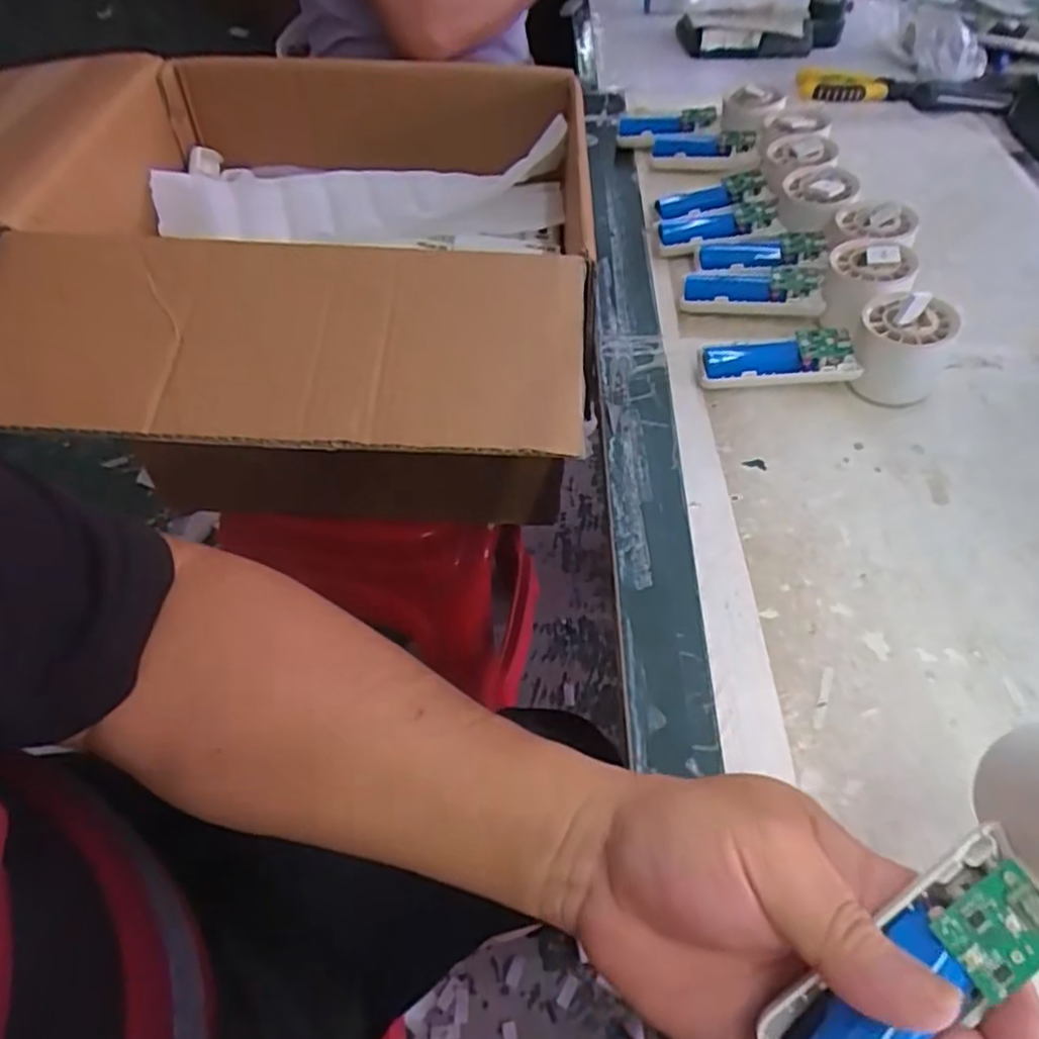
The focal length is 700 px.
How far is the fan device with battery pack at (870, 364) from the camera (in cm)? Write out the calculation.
Edges: (702, 348), (946, 365)
Physical size across the line of sight ≈ 16.2 cm
Apparent size = √((946 - 702)² + (365 - 348)²) = 245 px
Depth = focal length × physical size / apparent size = 700 × 16.2 / 245 = 46.3 cm
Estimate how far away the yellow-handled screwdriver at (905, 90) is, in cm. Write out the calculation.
Edges: (796, 83), (1012, 100)
Physical size across the line of sight ≈ 23.4 cm
Apparent size = √((1012 - 796)² + (100 - 83)²) = 217 px
Depth = focal length × physical size / apparent size = 700 × 23.4 / 217 = 75.5 cm
